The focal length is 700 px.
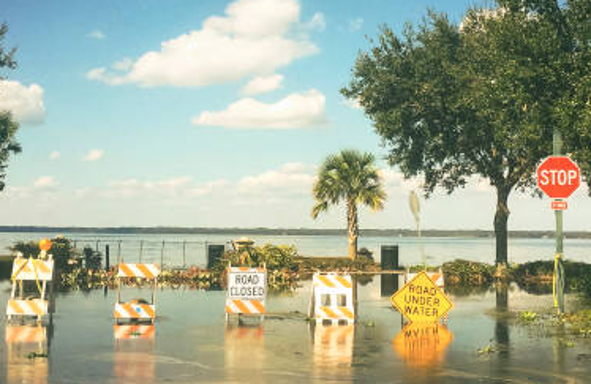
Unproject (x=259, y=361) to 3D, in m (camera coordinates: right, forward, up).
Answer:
(-0.63, 12.24, -2.99)

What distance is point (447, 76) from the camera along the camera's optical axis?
120 feet

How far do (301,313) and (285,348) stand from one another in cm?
646

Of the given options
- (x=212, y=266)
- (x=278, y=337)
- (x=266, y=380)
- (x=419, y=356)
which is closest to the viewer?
(x=266, y=380)

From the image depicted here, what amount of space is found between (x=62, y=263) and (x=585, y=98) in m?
24.2

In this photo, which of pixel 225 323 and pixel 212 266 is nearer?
pixel 225 323

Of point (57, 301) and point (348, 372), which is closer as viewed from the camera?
point (348, 372)

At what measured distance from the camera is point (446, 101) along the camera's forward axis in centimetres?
3632

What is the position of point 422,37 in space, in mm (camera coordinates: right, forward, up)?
(6684, 38247, 8149)

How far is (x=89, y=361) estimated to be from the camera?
11.8 metres

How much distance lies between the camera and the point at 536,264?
3748 cm

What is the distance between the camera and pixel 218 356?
41.5 feet

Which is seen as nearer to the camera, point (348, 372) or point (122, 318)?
point (348, 372)

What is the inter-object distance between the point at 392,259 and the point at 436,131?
7505 millimetres

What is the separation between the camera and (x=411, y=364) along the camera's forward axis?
12163 mm

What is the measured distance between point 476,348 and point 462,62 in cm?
2423

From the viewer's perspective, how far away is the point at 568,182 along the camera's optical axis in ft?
69.7

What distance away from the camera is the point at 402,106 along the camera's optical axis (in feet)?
123

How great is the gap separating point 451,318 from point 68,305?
11.5 meters

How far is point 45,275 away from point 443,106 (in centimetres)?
2503

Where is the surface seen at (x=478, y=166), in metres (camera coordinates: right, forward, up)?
(9.84, 38.86, 1.33)

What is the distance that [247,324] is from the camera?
17411 millimetres

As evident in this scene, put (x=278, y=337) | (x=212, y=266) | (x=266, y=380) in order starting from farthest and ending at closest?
1. (x=212, y=266)
2. (x=278, y=337)
3. (x=266, y=380)
